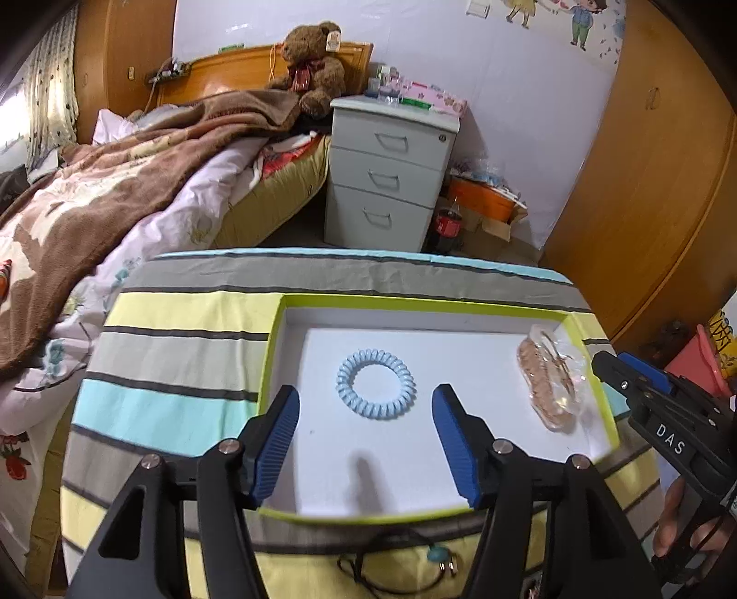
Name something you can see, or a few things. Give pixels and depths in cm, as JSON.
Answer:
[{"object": "teal bead", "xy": [435, 555], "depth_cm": 11.9}, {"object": "tray", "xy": [415, 302], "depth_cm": 21.8}]

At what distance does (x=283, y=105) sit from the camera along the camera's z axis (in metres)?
0.766

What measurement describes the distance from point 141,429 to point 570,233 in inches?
54.60

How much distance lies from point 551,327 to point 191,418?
333 millimetres

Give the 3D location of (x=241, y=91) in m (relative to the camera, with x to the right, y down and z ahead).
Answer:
(-0.435, -0.799, 0.690)

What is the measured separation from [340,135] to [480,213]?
2.061 ft

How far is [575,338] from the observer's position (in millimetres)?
225

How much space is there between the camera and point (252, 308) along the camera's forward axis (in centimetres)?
22.9

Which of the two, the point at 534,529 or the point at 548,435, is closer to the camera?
the point at 534,529

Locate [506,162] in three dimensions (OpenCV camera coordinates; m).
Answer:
(0.649, -0.705, 1.028)

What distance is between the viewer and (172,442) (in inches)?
5.74

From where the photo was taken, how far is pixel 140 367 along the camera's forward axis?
0.174m

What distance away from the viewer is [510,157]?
3.306 feet

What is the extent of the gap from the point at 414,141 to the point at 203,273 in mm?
750

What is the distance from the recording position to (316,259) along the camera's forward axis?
0.280 m

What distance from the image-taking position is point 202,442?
0.498 ft

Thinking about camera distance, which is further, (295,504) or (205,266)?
(205,266)

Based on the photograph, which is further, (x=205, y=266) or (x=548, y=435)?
(x=205, y=266)
